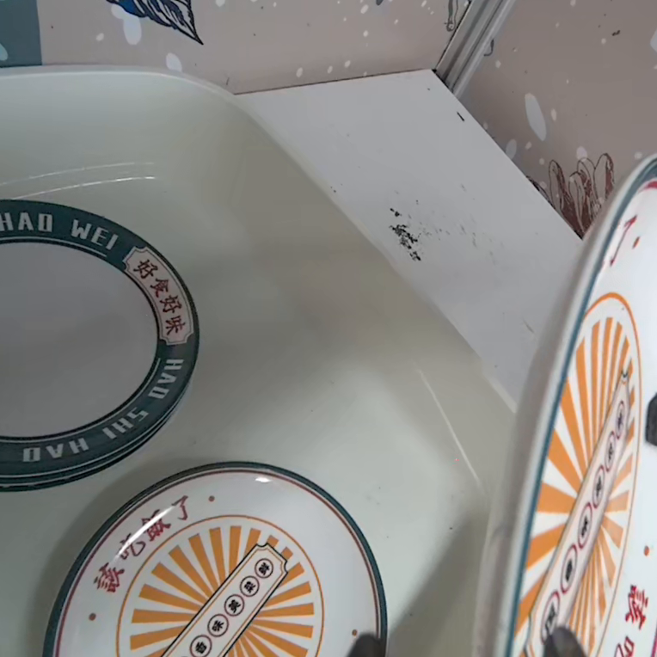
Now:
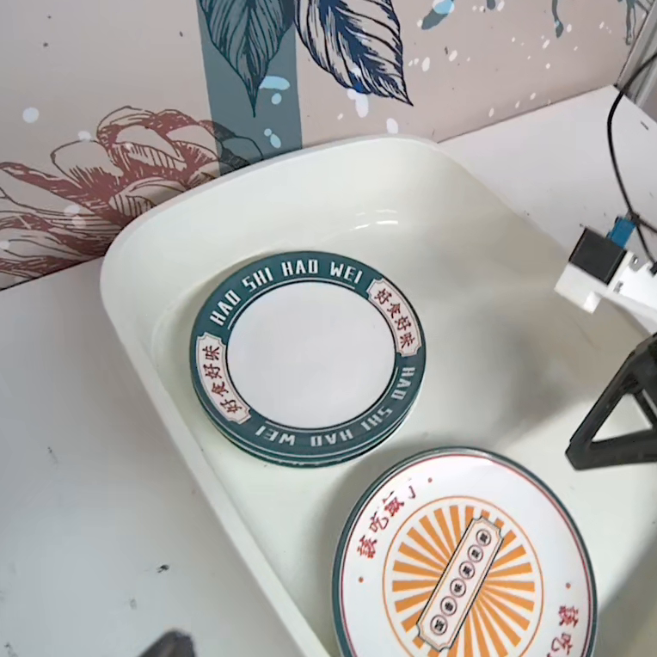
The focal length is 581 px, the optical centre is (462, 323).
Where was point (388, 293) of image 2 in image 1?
[153, 266]
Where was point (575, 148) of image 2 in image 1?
[391, 128]
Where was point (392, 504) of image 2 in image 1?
[153, 526]
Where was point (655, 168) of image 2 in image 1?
[470, 163]
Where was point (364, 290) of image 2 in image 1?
[119, 259]
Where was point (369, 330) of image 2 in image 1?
[123, 311]
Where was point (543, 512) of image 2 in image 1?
[333, 527]
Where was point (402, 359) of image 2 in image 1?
[167, 349]
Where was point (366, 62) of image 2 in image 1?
out of view
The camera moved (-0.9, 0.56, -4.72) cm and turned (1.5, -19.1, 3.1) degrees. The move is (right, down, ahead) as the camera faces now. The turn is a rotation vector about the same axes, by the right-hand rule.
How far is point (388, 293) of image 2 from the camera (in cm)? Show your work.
Same point in image 1: (153, 266)
Lens distortion: small
With the camera's turn undone = (153, 266) rotated by (-1.5, 19.1, -3.1) degrees = (369, 297)
Shift in x = 369 - 388 = -19 px
Pixels from centre = 369 - 462 = -93 px
Depth = (focal length · move right - pixels from centre · move ahead) / shift = (581 · (-0.9) - (-93) · (-4.72)) / (-19) = (-522.9 - 438.96) / (-19) = -961.86 / (-19) = 50.6 cm
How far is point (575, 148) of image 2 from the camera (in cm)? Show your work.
Same point in image 1: (391, 128)
Lens distortion: small, but non-square pixels can throw off triangulation
Depth by eye ≈ 76.5 cm
